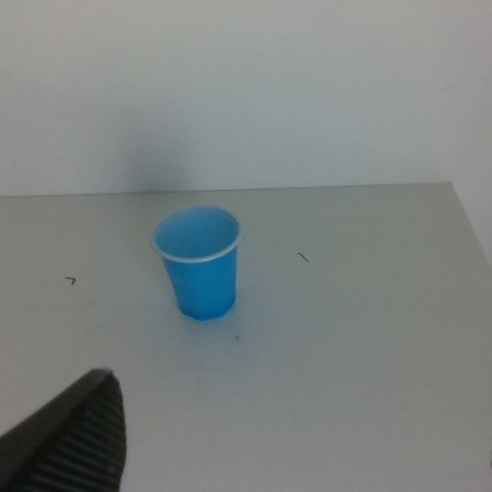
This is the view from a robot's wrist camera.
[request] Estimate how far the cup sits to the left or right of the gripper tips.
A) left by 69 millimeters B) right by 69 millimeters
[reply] A)
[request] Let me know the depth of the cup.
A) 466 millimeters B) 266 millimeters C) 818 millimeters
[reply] A)
